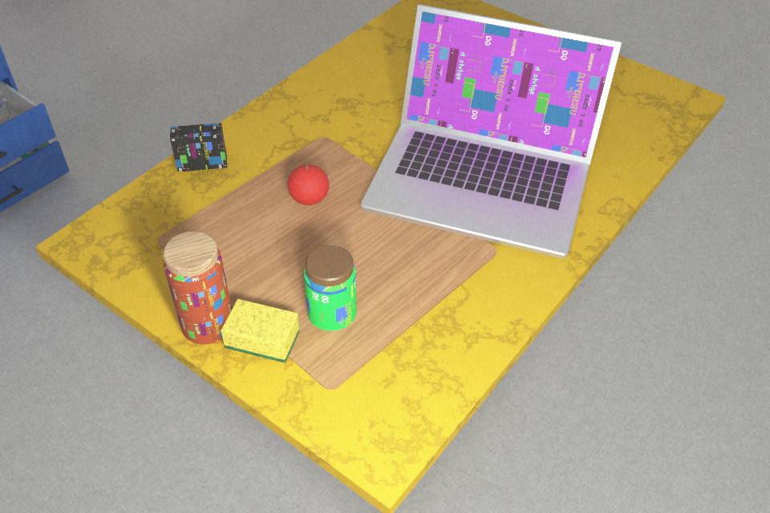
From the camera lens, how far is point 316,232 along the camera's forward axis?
3.986ft

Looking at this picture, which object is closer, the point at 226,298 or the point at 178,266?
the point at 178,266

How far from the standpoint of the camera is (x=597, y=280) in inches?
86.79

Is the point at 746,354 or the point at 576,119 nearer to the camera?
the point at 576,119

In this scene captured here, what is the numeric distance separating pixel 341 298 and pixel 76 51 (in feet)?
7.533

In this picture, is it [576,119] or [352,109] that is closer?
[576,119]

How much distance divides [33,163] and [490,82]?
1.577 meters

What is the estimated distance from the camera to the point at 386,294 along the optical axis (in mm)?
1135

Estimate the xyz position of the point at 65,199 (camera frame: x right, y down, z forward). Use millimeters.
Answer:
(-949, -170, 2395)

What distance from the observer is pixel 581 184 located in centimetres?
127.8

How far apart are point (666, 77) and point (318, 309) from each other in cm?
85.9

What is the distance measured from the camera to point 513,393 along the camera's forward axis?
6.420 feet

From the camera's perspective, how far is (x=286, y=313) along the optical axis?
1059 mm

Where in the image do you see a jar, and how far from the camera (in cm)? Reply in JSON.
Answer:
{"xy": [197, 285], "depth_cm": 98.3}

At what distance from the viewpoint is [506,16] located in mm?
1641

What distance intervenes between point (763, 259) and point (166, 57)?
6.842 feet

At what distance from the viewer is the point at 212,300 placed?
1.014 metres

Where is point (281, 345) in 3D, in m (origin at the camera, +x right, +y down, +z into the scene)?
(-0.131, 0.114, 1.026)
